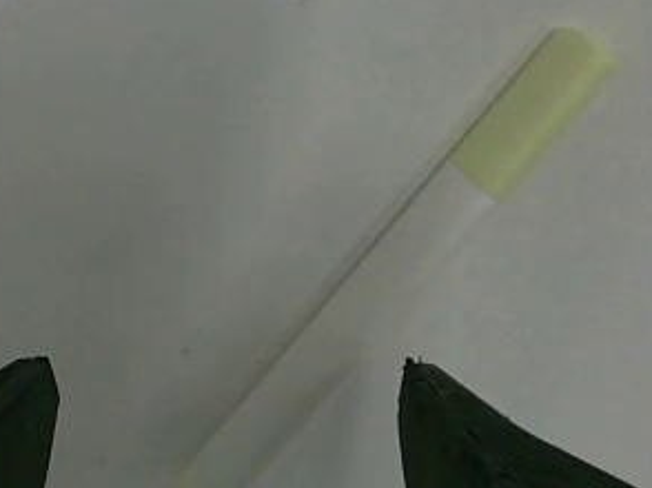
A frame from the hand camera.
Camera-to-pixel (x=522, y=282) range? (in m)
0.173 m

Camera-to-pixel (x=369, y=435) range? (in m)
0.185 m

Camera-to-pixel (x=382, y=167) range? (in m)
0.162 m

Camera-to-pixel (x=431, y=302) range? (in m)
0.173 m

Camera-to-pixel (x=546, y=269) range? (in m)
0.172 m

